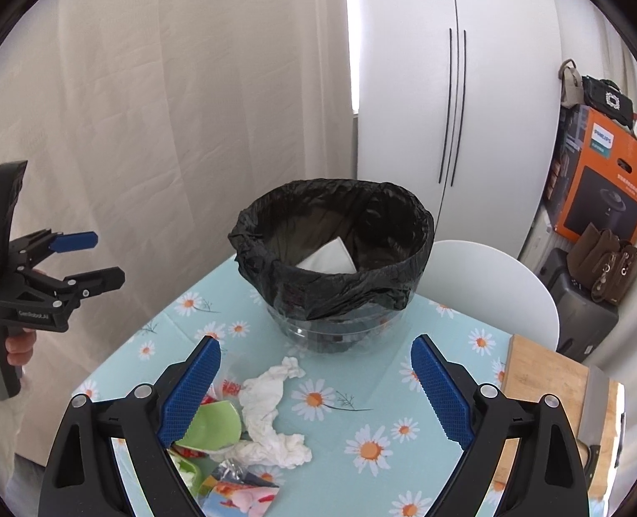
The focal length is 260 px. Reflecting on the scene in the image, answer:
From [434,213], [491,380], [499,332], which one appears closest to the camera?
[491,380]

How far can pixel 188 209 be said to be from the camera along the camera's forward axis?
0.641 meters

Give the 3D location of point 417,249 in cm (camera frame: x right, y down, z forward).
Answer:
(13.6, -1.2, 33.5)

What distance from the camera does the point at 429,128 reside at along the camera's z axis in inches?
40.44

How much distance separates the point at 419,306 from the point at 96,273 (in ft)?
1.507

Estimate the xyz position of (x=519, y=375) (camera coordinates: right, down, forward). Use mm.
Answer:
(319, 178, 280)

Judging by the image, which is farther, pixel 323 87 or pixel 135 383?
pixel 323 87

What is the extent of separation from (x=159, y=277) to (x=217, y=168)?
0.353 meters

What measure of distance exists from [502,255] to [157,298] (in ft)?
2.868

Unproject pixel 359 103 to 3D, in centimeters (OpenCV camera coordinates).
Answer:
(21.6, -81.0, 115.1)

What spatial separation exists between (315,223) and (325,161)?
0.752 m

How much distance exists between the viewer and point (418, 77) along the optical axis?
2.954ft

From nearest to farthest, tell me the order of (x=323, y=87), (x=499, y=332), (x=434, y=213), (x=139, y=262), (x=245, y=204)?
(x=499, y=332) → (x=139, y=262) → (x=245, y=204) → (x=323, y=87) → (x=434, y=213)

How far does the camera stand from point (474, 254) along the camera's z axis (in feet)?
1.495

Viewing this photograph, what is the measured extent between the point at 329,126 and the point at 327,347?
1016mm

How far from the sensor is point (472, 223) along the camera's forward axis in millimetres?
1144

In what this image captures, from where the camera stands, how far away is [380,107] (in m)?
1.103

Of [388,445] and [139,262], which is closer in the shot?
[388,445]

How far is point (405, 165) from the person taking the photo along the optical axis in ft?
3.979

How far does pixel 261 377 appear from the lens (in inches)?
12.59

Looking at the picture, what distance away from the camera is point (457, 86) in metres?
0.821

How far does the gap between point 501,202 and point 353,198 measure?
101.4cm

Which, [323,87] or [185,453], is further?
[323,87]
